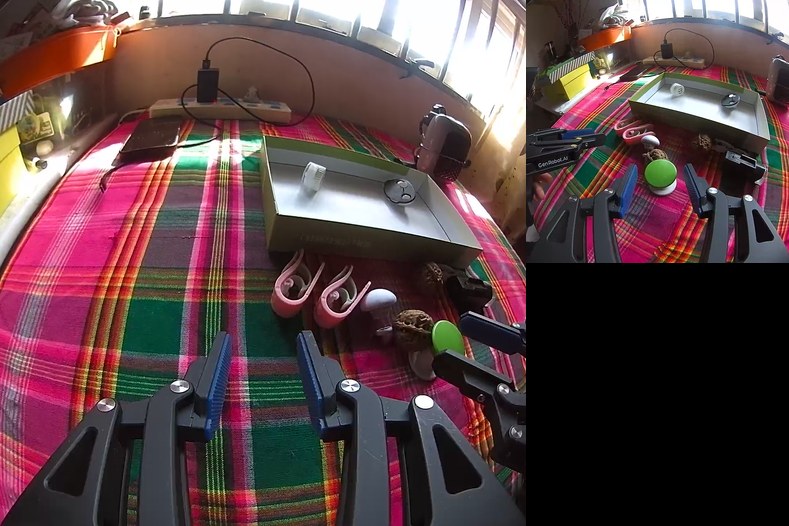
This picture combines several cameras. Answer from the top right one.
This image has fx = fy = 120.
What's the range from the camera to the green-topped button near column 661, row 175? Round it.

Approximately 12 cm

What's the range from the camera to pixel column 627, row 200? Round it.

Approximately 8 cm

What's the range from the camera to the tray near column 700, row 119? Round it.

Approximately 16 cm

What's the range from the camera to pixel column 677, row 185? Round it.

Approximately 14 cm

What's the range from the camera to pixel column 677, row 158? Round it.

Approximately 16 cm

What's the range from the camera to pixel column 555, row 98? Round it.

Approximately 41 cm

